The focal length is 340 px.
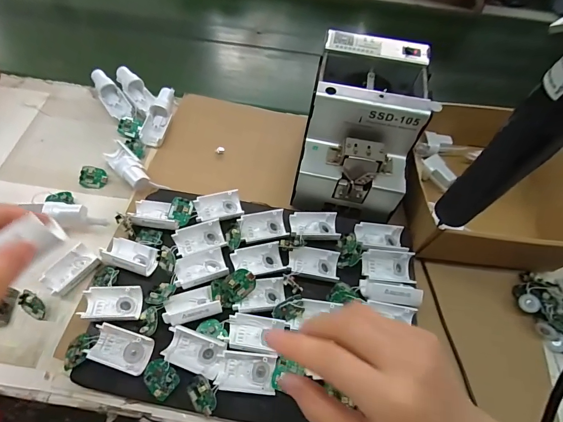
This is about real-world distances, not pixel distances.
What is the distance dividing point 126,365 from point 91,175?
0.860 ft

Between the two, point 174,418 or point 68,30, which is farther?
point 68,30

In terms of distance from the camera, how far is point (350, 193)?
1.351ft

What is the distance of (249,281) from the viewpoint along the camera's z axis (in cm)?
36.6

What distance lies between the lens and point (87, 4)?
3.480ft

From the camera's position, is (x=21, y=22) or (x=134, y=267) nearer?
(x=134, y=267)

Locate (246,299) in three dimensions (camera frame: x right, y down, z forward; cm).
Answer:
(-3.9, 9.7, 37.4)

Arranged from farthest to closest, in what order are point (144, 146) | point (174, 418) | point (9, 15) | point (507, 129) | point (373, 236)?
point (9, 15)
point (144, 146)
point (373, 236)
point (174, 418)
point (507, 129)

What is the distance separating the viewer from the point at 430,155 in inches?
19.61

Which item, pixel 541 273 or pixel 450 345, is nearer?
pixel 450 345

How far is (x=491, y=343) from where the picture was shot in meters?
0.364

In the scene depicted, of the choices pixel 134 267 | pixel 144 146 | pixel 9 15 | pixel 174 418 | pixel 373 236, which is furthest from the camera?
pixel 9 15

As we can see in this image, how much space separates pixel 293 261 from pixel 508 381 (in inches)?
9.20

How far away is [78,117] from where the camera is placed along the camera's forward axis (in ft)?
1.714

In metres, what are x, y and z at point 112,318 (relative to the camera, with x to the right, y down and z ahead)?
(-0.172, 0.109, 0.337)

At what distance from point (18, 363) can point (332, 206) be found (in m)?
0.391

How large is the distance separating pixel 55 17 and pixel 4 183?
941mm

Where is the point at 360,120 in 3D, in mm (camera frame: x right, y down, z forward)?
(86, -100, 387)

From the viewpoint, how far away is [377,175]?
40.0cm

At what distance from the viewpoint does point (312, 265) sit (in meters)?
0.396

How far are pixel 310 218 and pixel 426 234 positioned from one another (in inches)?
5.19

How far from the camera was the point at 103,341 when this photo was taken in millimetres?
336
